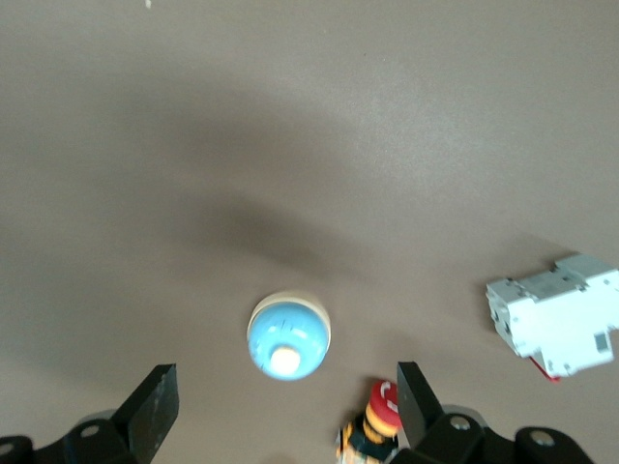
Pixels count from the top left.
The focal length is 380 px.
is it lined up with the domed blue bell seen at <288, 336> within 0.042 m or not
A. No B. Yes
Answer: B
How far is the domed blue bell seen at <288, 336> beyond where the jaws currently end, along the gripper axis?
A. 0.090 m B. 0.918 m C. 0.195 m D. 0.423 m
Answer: A
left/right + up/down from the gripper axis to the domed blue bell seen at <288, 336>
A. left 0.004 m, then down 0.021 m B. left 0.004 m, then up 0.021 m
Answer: A
